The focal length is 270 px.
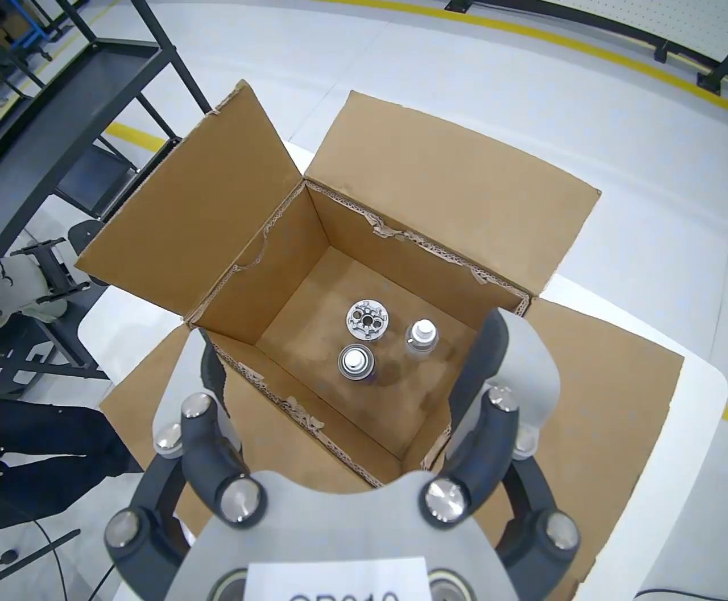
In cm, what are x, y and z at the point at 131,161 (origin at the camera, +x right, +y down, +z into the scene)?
(-115.9, -70.6, 135.5)

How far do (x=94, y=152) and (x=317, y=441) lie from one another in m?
1.819

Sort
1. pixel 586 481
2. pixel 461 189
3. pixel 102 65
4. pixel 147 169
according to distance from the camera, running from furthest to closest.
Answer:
pixel 147 169 → pixel 102 65 → pixel 461 189 → pixel 586 481

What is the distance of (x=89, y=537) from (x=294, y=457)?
1.363 metres

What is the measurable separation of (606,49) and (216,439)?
241.9cm

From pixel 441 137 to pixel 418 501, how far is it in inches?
13.33

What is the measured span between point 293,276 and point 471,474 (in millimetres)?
416

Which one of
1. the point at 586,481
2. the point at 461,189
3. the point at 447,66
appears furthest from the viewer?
the point at 447,66

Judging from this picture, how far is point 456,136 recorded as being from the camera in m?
0.295

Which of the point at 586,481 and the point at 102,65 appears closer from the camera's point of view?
the point at 586,481

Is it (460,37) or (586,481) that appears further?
(460,37)

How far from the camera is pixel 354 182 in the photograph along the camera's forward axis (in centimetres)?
32.8

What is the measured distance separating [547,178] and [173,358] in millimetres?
424

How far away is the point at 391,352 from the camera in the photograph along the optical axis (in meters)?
0.420

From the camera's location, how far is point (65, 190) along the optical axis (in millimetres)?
1204

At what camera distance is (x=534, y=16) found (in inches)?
57.43

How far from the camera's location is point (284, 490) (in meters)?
0.061

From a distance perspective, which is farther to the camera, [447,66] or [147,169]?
[447,66]

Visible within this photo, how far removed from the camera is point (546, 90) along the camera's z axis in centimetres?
130.0

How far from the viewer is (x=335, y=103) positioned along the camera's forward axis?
134.1 cm

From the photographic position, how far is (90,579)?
0.854 meters

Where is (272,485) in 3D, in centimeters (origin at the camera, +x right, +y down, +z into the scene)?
(-1.9, 4.3, 6.2)

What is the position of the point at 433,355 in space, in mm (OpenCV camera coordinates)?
(114, 87, 408)
